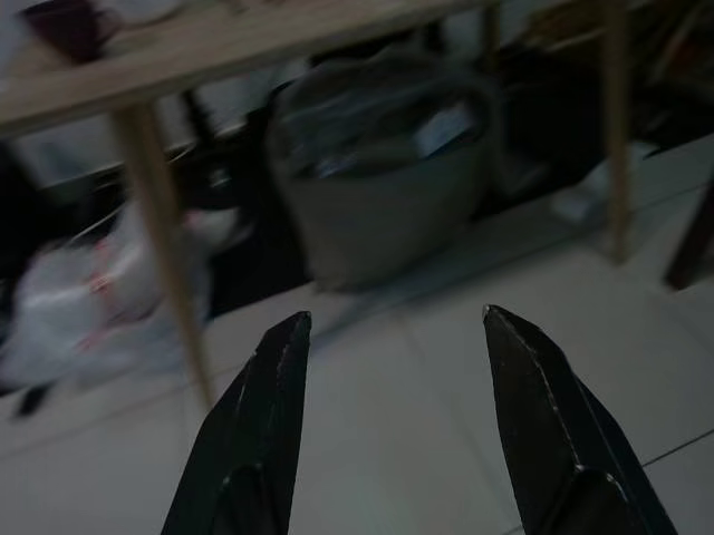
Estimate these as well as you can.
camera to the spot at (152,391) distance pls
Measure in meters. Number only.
0.981
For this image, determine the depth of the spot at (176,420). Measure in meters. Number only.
0.922
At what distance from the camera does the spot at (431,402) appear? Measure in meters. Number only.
0.879
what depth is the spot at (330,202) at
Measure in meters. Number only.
0.898
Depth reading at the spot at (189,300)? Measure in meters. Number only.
0.764
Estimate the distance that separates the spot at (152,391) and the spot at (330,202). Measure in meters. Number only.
0.559
